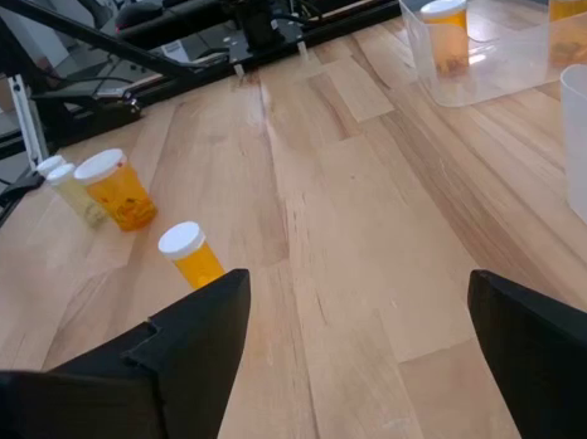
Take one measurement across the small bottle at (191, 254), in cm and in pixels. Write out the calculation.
Actual size ≈ 2.2 cm
Edges: (175, 264), (209, 244)
Apparent size = √((209 − 175)² + (264 − 244)²) = 39 px
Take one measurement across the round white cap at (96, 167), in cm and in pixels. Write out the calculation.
Actual size ≈ 4.4 cm
Edges: (75, 178), (123, 155)
Apparent size = √((123 − 75)² + (178 − 155)²) = 53 px
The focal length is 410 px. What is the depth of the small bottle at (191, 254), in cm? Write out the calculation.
Depth = focal length × actual size ÷ apparent size = 410 × 2.2 ÷ 39 = 23.1 cm
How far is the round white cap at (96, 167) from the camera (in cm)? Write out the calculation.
Depth = focal length × actual size ÷ apparent size = 410 × 4.4 ÷ 53 = 34.0 cm
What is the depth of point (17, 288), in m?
0.362
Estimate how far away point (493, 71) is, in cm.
35.8
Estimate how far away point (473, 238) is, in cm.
25.7
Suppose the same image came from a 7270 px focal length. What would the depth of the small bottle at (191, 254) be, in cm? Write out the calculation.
Depth = focal length × actual size ÷ apparent size = 7270 × 2.2 ÷ 39 = 410.1 cm
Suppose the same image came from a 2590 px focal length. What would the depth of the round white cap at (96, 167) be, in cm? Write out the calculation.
Depth = focal length × actual size ÷ apparent size = 2590 × 4.4 ÷ 53 = 215.0 cm
